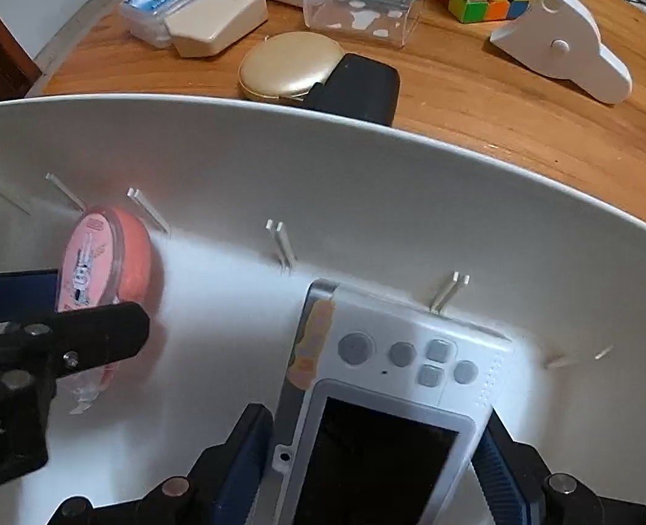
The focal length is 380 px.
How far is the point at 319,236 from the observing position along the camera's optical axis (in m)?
0.113

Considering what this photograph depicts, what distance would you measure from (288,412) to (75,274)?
0.096 metres

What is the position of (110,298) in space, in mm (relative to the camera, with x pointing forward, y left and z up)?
(119, 76, -10)

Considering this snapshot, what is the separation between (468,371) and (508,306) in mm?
34

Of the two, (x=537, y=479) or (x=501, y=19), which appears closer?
(x=537, y=479)

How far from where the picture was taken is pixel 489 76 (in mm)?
176

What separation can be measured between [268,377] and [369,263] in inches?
2.19

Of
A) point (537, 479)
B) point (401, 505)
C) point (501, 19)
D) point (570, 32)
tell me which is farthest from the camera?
point (501, 19)

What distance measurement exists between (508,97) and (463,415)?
0.165m

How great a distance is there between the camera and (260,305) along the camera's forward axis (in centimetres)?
14.1

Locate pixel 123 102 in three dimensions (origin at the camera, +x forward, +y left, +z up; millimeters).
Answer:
(76, 48, 39)

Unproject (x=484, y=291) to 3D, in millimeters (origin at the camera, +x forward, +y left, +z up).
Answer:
(107, -48, -8)

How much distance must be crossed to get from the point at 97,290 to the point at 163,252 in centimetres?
3.9

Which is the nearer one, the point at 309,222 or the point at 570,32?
the point at 309,222

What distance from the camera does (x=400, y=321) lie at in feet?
0.299

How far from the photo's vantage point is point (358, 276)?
13.1 centimetres

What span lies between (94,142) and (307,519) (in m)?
0.131

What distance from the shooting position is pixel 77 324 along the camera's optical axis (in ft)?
0.290

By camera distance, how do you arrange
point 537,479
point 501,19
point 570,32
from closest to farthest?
1. point 537,479
2. point 570,32
3. point 501,19

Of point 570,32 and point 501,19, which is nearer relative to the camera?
point 570,32

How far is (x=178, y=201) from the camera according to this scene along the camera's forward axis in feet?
0.403

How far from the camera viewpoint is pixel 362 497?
0.090m

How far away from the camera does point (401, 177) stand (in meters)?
0.074
